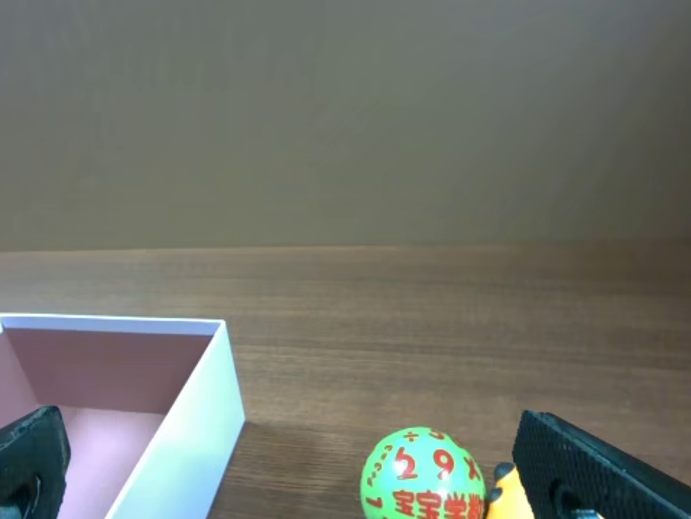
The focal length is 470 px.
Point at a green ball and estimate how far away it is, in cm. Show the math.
Position in the image: (419, 474)
Edges: (362, 473), (482, 473)
Size in the image = 482 - 362 = 120 px
True size: about 6.1 cm
Depth = focal length * true size / size in the image = 470 * 6.1 / 120 = 23.9 cm
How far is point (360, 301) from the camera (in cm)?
50.8
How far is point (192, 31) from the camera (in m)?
0.551
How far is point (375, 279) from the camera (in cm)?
55.0
